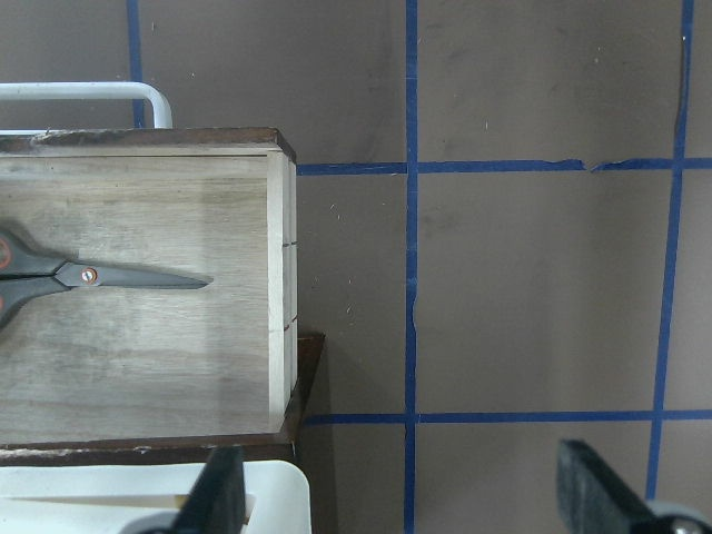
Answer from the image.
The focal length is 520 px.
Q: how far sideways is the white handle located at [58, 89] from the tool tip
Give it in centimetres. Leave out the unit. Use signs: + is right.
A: -19.9
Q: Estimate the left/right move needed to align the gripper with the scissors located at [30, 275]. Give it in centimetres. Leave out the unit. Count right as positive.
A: -24.0
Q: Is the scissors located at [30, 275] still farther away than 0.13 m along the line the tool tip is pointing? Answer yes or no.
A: yes
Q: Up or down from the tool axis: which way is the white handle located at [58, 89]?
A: up
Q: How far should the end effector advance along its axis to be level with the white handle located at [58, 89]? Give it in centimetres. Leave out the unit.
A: 17.2
